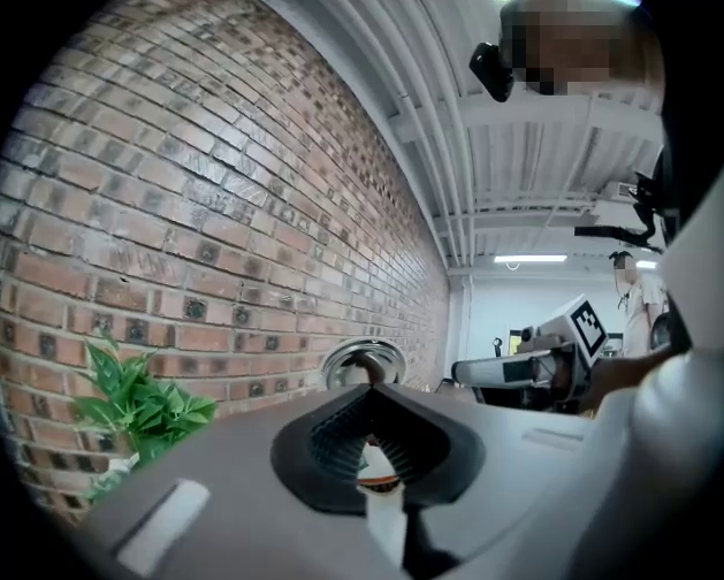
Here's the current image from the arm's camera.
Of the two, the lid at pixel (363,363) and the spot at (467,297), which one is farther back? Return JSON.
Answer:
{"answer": "spot at (467,297)"}
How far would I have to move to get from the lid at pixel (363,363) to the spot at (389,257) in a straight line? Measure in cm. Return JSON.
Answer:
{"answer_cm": 85.7}
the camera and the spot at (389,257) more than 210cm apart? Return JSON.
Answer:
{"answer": false}
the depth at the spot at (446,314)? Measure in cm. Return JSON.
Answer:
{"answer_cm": 308.9}
